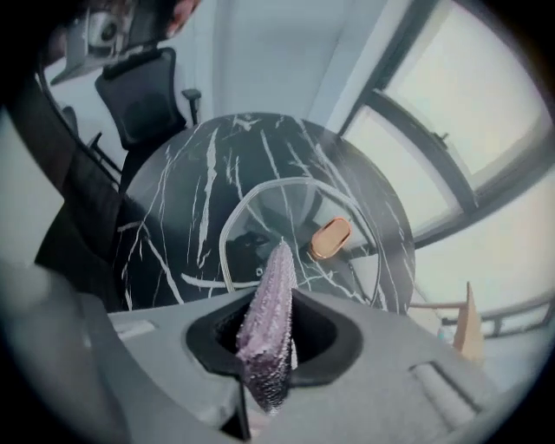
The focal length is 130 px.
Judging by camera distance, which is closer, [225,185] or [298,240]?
[298,240]

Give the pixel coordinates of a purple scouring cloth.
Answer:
(264, 347)

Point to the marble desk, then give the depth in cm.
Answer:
[173,217], 20.0 cm

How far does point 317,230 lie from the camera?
242mm

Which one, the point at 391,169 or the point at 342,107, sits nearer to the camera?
the point at 342,107

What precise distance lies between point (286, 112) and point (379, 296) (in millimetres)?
753

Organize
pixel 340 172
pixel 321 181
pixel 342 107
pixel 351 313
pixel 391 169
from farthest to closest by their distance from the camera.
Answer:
pixel 391 169, pixel 342 107, pixel 340 172, pixel 321 181, pixel 351 313

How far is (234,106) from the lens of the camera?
0.656 metres

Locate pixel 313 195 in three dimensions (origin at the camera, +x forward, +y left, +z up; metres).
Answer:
(0.277, -0.075, 0.059)

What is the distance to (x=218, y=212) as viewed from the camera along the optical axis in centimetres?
22.0

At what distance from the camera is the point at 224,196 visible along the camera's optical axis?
236 millimetres

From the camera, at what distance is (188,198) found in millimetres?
221

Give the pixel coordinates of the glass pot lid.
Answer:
(277, 217)

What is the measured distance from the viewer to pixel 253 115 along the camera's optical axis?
1.301 feet

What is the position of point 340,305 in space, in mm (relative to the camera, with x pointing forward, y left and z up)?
(67, -37, -50)

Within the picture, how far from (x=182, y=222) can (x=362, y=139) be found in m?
0.952

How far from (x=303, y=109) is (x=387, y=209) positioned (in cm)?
51.1

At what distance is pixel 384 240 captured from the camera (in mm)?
264

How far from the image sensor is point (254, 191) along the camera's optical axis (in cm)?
25.1

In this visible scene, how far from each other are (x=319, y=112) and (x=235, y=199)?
50.4 centimetres
